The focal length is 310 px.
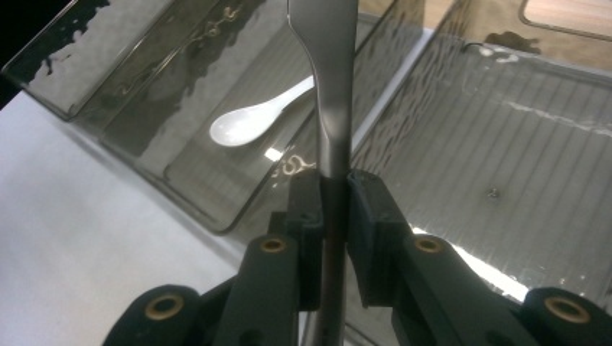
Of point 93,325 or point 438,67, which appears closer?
point 438,67

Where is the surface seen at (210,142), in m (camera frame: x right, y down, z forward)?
(-0.096, -0.031, 0.314)

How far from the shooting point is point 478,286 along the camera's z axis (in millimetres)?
55

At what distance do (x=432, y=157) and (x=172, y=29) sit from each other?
27.0cm

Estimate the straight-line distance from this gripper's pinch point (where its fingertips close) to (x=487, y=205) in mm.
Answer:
163

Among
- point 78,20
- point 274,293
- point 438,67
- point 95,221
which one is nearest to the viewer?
point 274,293

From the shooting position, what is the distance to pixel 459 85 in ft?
0.870

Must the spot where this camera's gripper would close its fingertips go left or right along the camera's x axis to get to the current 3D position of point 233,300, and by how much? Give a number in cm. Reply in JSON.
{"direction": "left", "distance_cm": 2.1}

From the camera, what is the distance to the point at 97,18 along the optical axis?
0.378 m

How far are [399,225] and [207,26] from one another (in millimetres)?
335

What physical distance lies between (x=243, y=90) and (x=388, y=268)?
29.3 cm

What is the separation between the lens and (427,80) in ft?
0.758

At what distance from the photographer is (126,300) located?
26.9cm

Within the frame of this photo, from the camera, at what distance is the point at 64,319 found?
0.910ft

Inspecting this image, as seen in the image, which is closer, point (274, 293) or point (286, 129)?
point (274, 293)

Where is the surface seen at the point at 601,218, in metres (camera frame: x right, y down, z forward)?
(0.189, 0.029, 0.200)

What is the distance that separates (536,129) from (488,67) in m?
0.067

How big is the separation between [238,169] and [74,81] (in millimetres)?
267

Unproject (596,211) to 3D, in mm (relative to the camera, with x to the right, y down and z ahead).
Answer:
(188, 25, 202)

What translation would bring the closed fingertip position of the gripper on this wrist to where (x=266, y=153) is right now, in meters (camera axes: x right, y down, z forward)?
(-0.045, -0.024, 0.177)

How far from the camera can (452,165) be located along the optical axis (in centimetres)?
24.0

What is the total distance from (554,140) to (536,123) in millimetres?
18

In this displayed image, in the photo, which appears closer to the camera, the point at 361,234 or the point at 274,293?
the point at 274,293

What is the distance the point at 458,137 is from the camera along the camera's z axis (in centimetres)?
24.7

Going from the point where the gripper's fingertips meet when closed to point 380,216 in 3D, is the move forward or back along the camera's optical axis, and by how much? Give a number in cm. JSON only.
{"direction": "back", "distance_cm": 4.1}

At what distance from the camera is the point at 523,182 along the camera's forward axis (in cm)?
22.1

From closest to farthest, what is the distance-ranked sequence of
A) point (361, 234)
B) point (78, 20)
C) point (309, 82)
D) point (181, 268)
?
point (361, 234)
point (181, 268)
point (309, 82)
point (78, 20)
